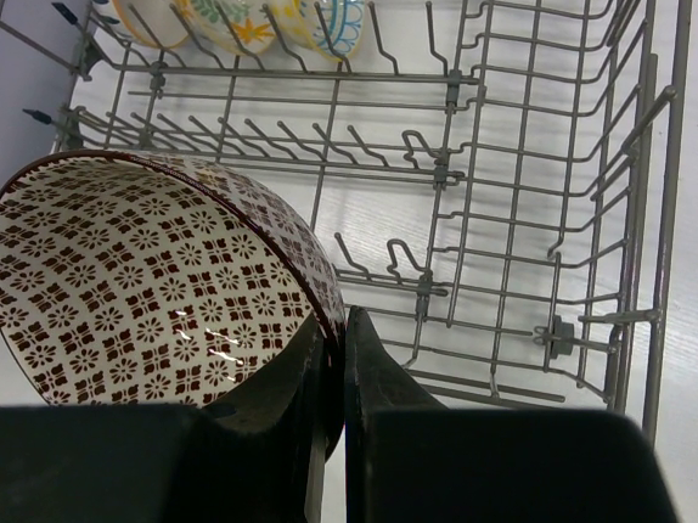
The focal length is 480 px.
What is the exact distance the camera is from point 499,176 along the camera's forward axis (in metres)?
0.405

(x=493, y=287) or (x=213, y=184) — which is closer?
(x=213, y=184)

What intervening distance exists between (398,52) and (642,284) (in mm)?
295

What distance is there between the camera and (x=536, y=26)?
0.404 m

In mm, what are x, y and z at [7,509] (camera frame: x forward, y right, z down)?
(30, -21, 15)

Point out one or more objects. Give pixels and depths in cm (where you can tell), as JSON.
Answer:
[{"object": "flower bowl", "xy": [228, 4]}, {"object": "brown bowl", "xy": [136, 284], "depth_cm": 18.4}]

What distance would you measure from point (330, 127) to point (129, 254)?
0.981 ft

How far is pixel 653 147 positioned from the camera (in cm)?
40.3

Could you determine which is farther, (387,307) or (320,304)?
(387,307)

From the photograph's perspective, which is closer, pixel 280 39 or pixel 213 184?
pixel 213 184

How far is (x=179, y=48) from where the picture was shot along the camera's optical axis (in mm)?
493

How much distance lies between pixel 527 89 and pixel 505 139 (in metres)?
0.045

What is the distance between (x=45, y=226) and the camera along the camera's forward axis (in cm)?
14.7

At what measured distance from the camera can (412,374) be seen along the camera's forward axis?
1.379 feet

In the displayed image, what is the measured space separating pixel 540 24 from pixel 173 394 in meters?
0.414

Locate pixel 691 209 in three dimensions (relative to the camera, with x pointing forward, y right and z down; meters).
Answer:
(0.390, 0.285, -0.043)

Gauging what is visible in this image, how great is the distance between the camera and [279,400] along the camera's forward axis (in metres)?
0.078

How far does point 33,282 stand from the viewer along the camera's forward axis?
0.515 ft
